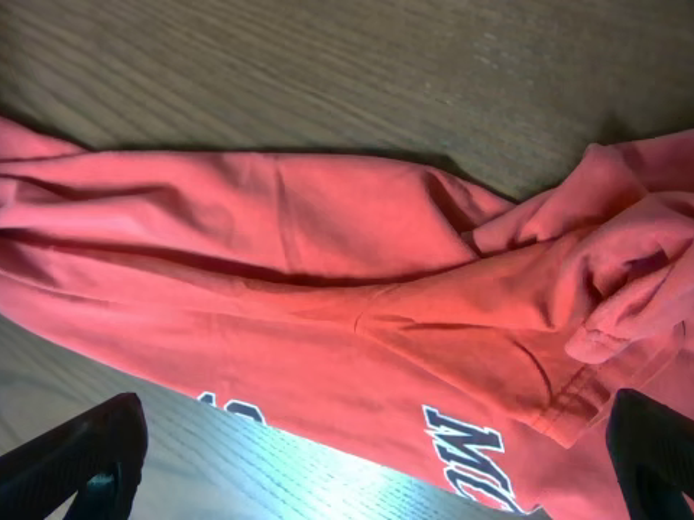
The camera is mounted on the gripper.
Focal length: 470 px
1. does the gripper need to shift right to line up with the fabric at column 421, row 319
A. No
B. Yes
B. Yes
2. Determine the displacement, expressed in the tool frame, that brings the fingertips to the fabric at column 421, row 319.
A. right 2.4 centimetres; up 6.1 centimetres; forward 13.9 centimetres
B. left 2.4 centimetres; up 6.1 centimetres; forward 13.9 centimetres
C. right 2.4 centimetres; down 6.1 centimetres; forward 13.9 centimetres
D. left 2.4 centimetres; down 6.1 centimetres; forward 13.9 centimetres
C. right 2.4 centimetres; down 6.1 centimetres; forward 13.9 centimetres
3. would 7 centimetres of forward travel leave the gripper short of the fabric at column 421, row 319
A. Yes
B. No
A. Yes
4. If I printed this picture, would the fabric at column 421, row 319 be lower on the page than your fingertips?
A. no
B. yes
A. no
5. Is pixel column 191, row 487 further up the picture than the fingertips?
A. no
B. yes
A. no
